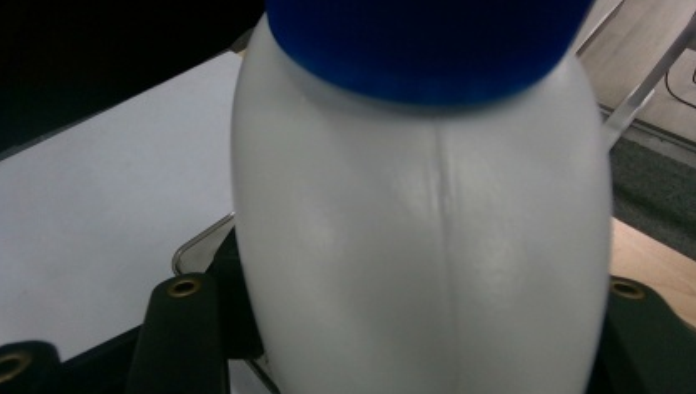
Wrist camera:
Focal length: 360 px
<question>How far away from the viewer does the spot at x=222, y=209 sit in millimetres? No need to be exact. Don't use digits.</question>
<answer>Three hundred six millimetres.</answer>
<question>Find the distance between the spot at x=70, y=294 and the camera. I need it in millimetres. No need to be exact. Don't use digits.</question>
<answer>Two hundred fifty-eight millimetres.</answer>
<question>By how much does the camera's distance to the spot at x=169, y=179 exceed its distance to the spot at x=121, y=328 in millimetres? No need to be exact. Don't use digits.</question>
<answer>Eighty millimetres.</answer>
<question>Okay, the spot at x=605, y=39 versus the spot at x=152, y=271: which one's closer to the camera?</question>
<answer>The spot at x=152, y=271.</answer>
<question>Are the camera and the spot at x=227, y=202 separated by more than 800 millimetres?</question>
<answer>Nope.</answer>
